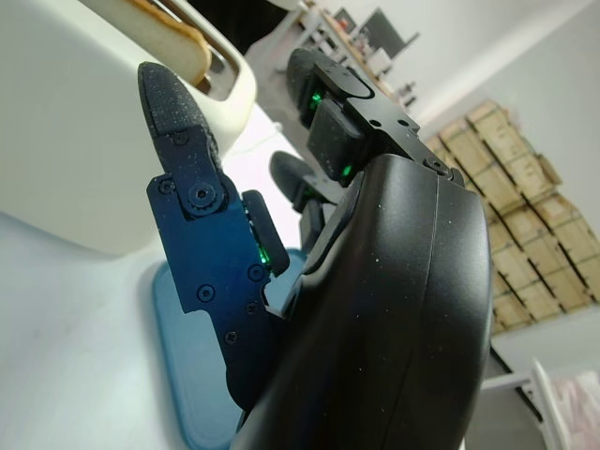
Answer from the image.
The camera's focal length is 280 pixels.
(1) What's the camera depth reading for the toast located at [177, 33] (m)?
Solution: 0.15
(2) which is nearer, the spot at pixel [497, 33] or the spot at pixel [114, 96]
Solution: spot at pixel [114, 96]
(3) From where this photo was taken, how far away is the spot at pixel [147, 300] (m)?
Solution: 0.23
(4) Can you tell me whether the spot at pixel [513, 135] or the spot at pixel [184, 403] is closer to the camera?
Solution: spot at pixel [184, 403]
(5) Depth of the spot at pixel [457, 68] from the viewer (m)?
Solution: 2.80
